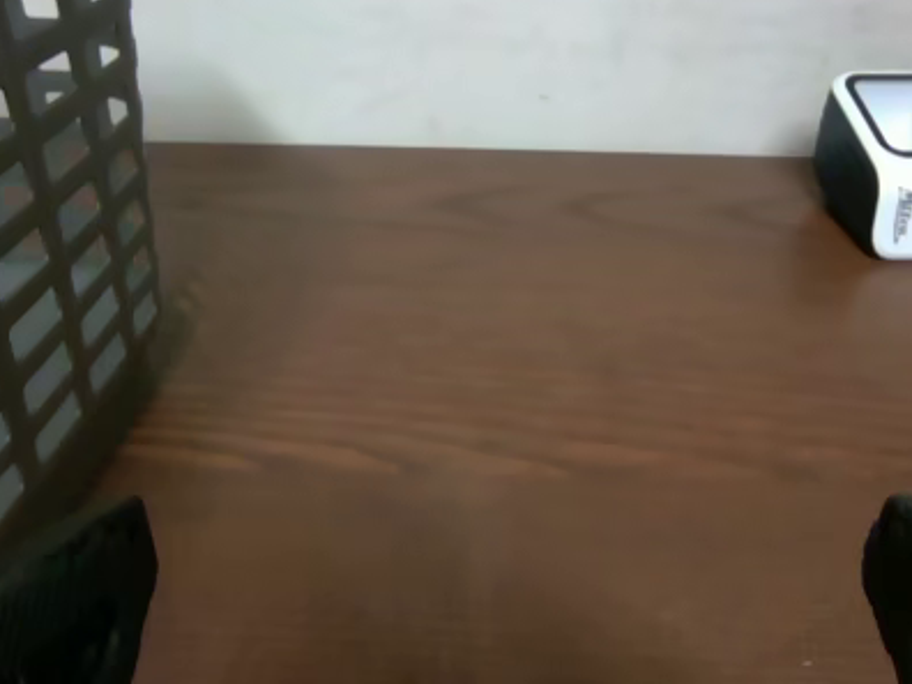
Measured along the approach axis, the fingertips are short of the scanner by 0.353 m.
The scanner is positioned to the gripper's right.
